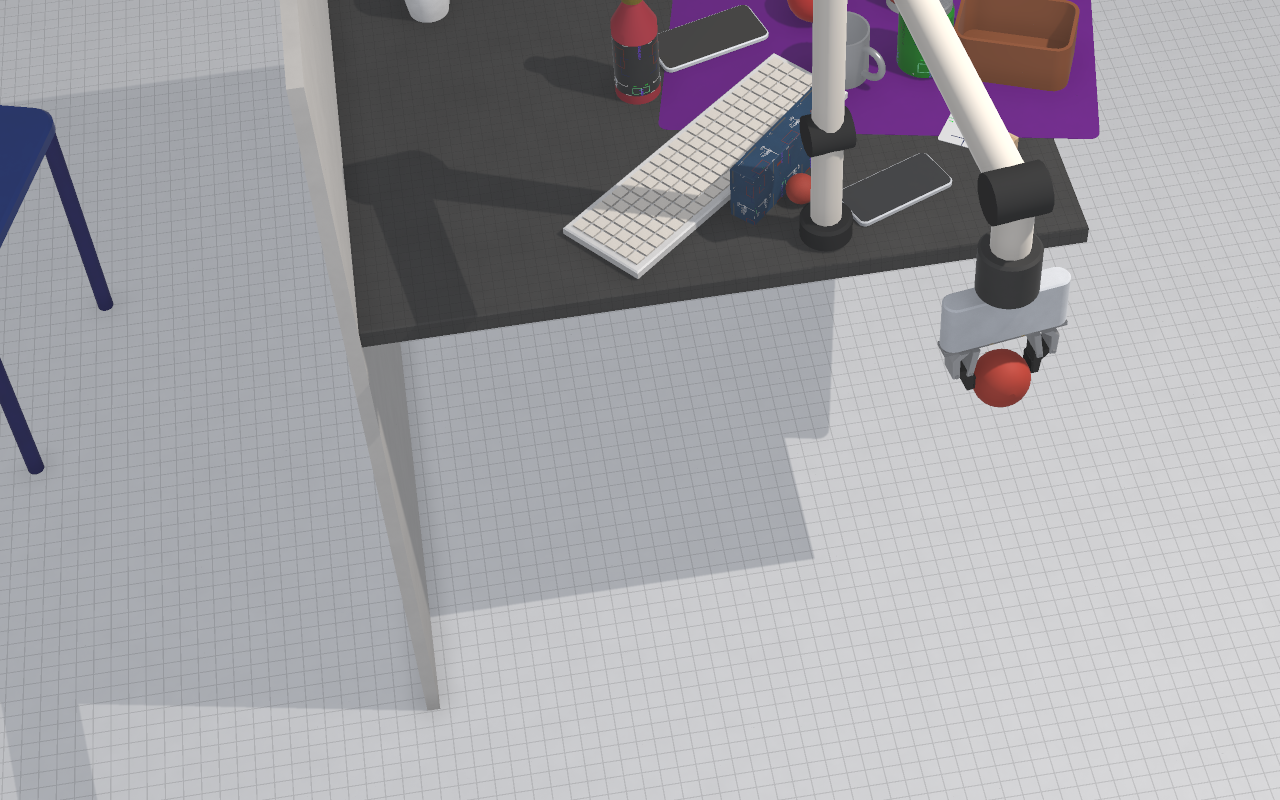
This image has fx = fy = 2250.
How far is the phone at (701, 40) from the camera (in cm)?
329.0
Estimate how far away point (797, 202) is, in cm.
294.1
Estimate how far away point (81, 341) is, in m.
4.04
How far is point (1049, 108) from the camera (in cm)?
305.0
